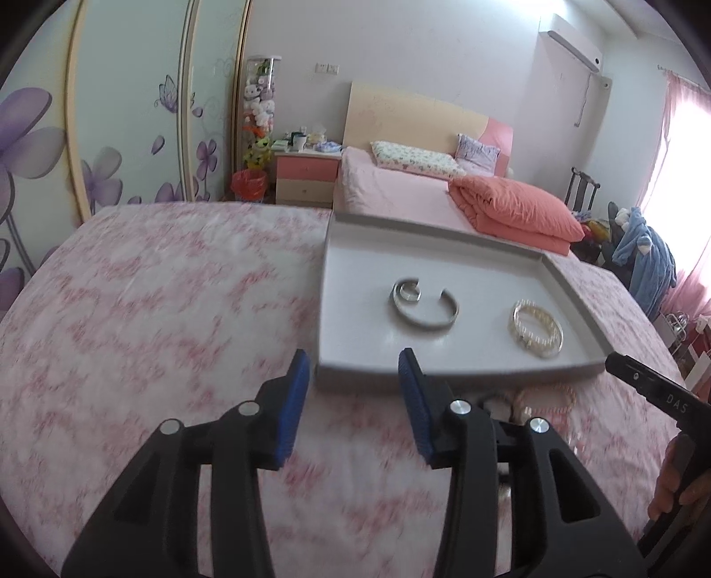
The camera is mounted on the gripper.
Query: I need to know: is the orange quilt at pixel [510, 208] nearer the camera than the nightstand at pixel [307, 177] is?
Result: yep
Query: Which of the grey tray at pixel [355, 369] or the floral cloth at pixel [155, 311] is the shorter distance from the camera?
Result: grey tray
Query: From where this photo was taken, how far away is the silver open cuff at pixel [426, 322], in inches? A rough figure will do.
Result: 9
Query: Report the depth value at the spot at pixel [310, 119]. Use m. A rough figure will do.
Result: 1.80
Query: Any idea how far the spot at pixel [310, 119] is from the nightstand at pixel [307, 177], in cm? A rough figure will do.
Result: 54
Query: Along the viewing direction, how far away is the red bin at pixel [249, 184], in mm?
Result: 1669
